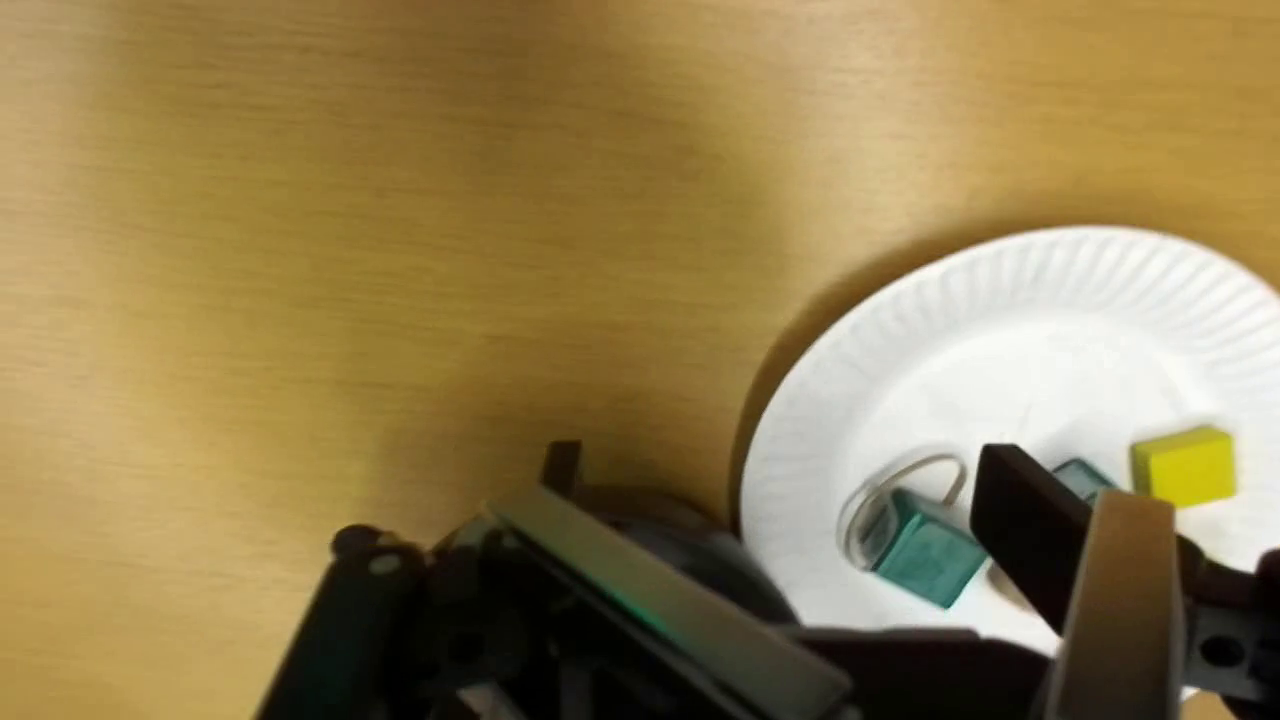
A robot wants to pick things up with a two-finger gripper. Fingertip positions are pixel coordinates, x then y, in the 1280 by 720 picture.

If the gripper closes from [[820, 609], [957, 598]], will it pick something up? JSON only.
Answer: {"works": false, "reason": "slips"}

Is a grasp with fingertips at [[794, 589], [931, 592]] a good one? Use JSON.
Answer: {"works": false, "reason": "finger_hits_object"}

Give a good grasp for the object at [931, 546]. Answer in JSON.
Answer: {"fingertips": [[837, 571], [983, 501]]}

